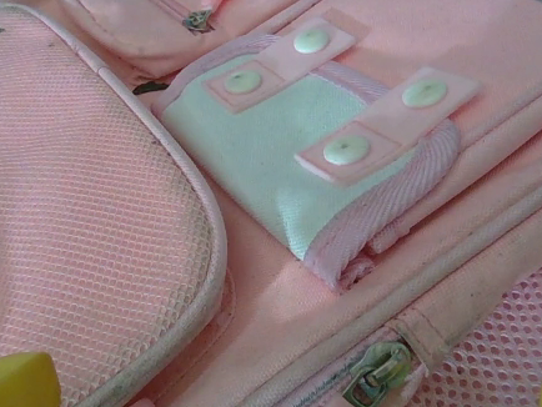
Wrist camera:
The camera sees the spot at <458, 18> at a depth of 17.7cm.
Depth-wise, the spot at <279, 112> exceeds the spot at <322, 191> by 3.0cm.
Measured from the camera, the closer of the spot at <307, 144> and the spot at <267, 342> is the spot at <267, 342>.
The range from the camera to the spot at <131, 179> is 15.0cm.
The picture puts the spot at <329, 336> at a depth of 11.1cm.
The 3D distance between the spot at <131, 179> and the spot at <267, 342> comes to 6.7cm.
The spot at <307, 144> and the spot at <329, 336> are 6.4cm apart.
